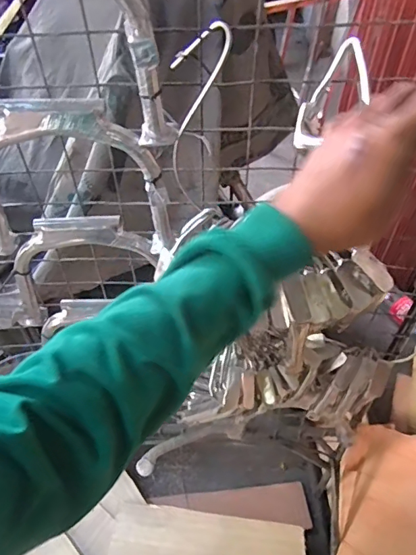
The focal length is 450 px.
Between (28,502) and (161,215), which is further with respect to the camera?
(161,215)

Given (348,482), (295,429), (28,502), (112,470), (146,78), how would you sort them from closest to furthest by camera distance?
(28,502)
(112,470)
(146,78)
(295,429)
(348,482)

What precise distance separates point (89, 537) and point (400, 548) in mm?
864

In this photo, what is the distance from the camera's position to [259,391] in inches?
29.20

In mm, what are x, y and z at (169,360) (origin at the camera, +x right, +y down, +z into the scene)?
(-28, 58, 316)

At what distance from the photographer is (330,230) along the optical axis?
0.323 meters

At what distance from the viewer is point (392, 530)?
47.19 inches

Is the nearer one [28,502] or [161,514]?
[28,502]

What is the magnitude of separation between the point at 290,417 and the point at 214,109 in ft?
2.401

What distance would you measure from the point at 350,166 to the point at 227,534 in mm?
1309

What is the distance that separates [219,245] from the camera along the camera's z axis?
31.9 cm

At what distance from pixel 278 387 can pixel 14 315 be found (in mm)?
456

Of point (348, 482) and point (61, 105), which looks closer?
point (61, 105)

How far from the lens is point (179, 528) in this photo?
4.411ft

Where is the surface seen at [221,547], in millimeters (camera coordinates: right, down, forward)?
(37, 769, 1303)

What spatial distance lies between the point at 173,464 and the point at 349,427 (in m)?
0.757

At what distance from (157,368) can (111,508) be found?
129.8cm

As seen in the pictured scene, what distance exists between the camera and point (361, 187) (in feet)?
1.026

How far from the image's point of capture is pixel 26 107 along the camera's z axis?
1.607 ft

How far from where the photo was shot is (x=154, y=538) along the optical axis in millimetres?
1330

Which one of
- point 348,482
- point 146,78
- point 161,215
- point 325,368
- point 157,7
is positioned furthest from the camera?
point 348,482

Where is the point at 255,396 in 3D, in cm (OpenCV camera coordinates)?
(7.6, 19.3, 74.3)

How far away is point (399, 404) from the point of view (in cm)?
153.4
